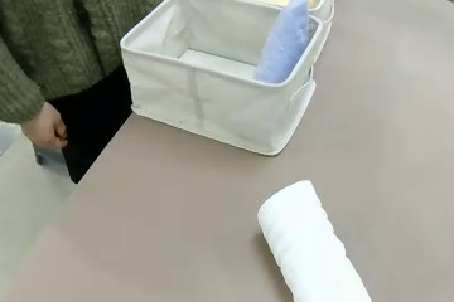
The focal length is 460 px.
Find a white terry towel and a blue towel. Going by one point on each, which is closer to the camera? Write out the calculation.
White terry towel: at (331, 297), depth ≈ 49.1 cm
Blue towel: at (289, 35), depth ≈ 65.8 cm
Compare the depths: 49.1 < 65.8
Closer to the camera: white terry towel
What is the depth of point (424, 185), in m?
0.657
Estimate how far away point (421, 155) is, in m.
0.691
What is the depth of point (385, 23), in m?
0.921
